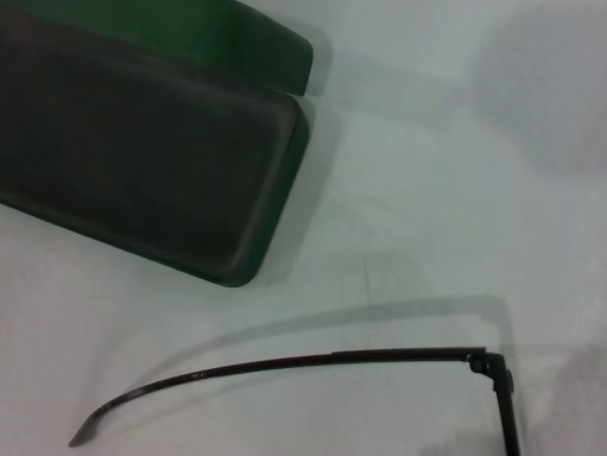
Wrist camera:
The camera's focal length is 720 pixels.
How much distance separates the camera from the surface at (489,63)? 22.9 cm
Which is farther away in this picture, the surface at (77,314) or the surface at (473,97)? The surface at (77,314)
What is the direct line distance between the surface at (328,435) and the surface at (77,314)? 10.2 cm
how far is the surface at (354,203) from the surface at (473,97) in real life 5.1 cm
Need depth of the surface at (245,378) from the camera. 23.8 cm
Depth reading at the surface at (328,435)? 22.8 cm
